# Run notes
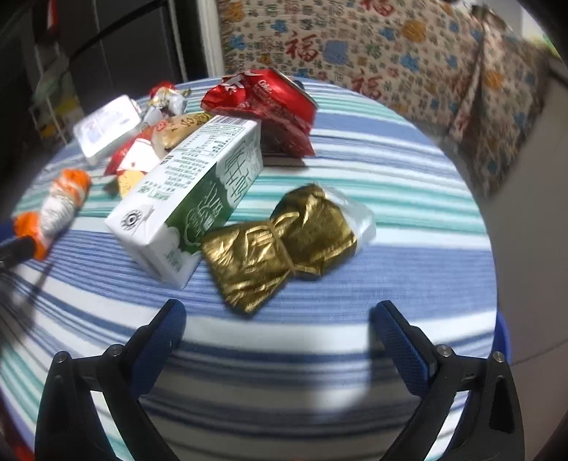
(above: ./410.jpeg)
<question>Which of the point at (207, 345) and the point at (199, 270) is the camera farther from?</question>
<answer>Farther: the point at (199, 270)</answer>
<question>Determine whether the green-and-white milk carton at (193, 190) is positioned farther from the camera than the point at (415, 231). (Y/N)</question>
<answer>N</answer>
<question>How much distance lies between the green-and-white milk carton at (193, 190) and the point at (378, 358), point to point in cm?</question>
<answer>They're about 13.6 cm apart.</answer>
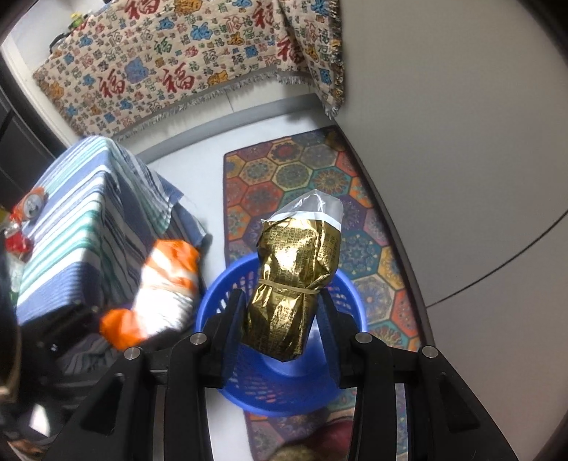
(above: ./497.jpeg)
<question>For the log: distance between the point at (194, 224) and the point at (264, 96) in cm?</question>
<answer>approx 60.1 cm</answer>
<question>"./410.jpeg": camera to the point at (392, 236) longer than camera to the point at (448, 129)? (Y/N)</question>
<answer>N</answer>
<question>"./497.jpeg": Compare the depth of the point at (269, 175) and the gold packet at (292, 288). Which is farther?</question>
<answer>Farther: the point at (269, 175)</answer>
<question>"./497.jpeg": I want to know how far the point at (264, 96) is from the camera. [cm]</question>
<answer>Roughly 80.5 cm from the viewpoint.</answer>
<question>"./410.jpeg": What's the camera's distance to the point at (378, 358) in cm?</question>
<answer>It's 10.2 cm away.</answer>
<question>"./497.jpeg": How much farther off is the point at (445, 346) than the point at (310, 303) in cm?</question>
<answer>The point at (445, 346) sits 19.8 cm further back.</answer>
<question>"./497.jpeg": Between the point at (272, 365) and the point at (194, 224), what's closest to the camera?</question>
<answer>The point at (272, 365) is nearer.</answer>
